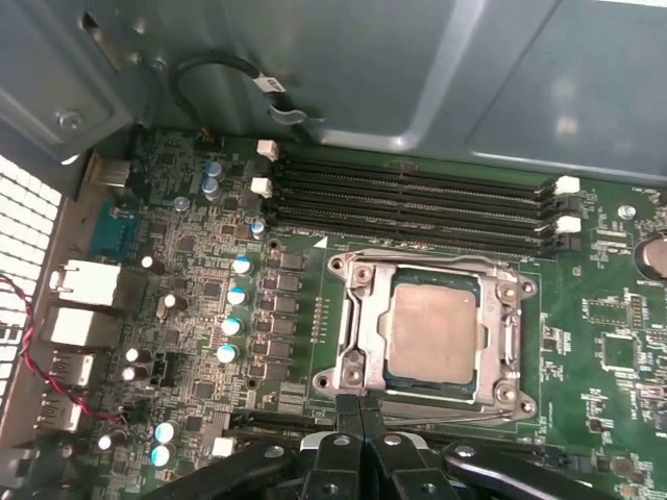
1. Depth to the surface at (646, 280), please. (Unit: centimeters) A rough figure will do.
~20 cm.
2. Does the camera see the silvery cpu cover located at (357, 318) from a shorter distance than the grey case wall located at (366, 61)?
No.
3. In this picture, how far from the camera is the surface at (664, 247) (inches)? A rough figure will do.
~8 in.
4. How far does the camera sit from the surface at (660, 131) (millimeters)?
~176 mm.
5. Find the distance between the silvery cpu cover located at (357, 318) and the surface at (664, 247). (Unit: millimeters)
~157 mm.
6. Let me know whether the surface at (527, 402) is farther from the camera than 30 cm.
No.
